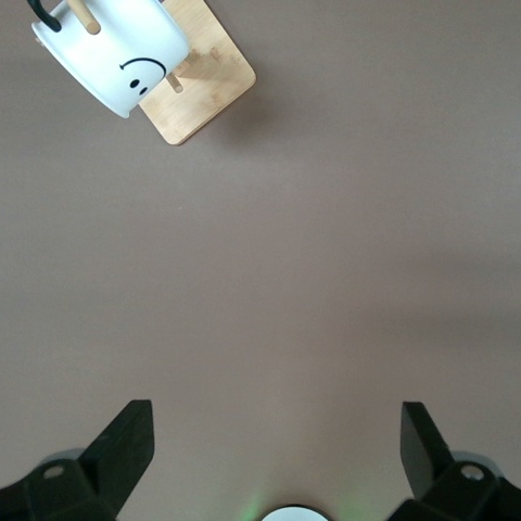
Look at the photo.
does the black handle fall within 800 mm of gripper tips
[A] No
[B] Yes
[B] Yes
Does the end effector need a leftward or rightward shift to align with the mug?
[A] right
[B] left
[B] left
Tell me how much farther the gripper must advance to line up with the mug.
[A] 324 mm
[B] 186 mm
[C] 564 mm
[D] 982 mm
[B] 186 mm
